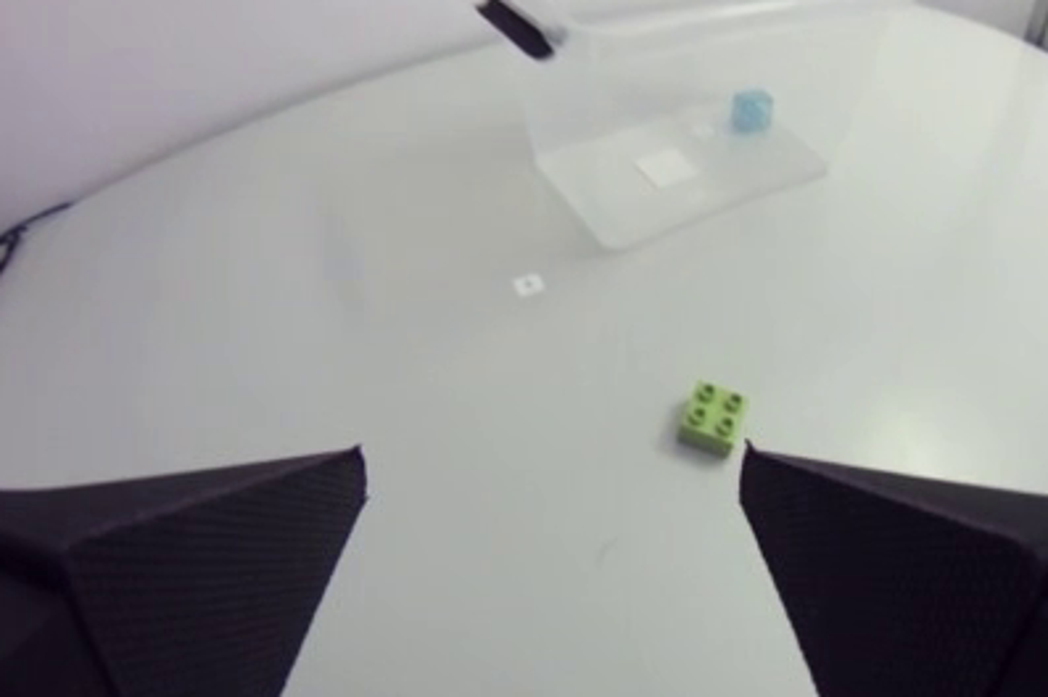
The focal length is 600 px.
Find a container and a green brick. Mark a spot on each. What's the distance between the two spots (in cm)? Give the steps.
Container: pixel (687, 75), depth: about 32.9 cm
Green brick: pixel (716, 415), depth: about 31.8 cm
Difference in the image plane: about 19.8 cm
Depth difference = 32.9 - 31.8 = 1.1 cm
Distance = sqrt(difference in the image plane^2 + depth difference^2) = sqrt(19.8^2 + 1.1^2) = 19.8 cm
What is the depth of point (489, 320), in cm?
39.1
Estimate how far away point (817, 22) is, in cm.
31.0
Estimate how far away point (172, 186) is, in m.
0.538
